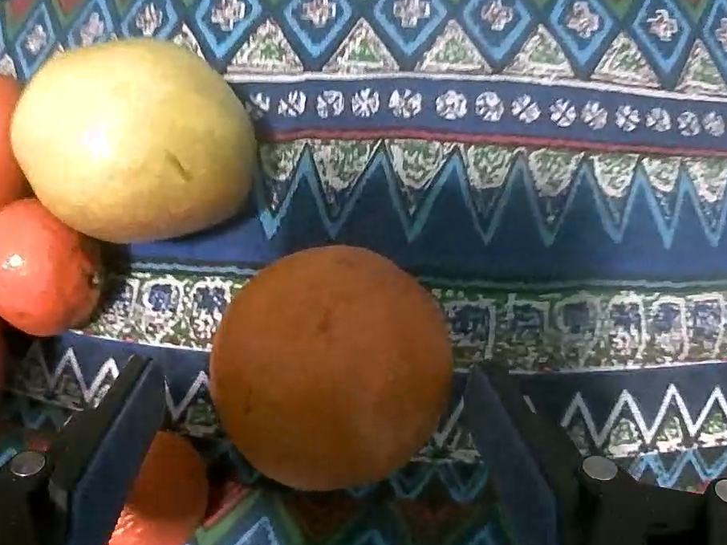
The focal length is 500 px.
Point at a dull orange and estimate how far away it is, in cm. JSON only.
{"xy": [331, 367], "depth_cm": 10.6}
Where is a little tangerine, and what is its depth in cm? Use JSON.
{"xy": [165, 495], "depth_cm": 11.8}
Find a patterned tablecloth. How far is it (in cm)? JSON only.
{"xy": [654, 201], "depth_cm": 14.6}
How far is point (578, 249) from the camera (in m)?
0.15
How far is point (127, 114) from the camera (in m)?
0.12
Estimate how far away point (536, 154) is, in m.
0.16
